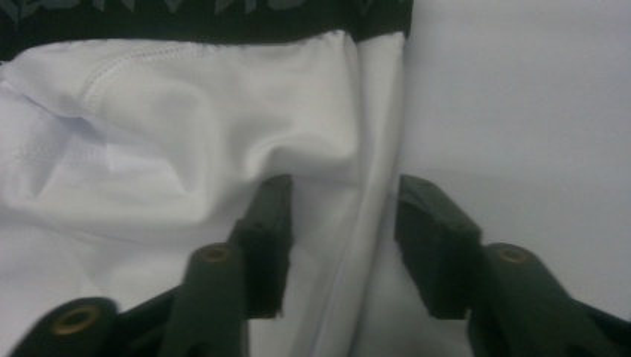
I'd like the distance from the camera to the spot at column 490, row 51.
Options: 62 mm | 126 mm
126 mm

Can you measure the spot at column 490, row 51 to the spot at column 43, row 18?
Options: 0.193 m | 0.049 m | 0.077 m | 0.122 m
0.193 m

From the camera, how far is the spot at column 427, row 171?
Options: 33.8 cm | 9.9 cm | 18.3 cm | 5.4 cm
9.9 cm

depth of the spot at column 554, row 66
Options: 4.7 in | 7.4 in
4.7 in

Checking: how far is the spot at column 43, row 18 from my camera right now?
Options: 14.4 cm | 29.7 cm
14.4 cm

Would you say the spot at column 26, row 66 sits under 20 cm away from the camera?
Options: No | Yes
Yes

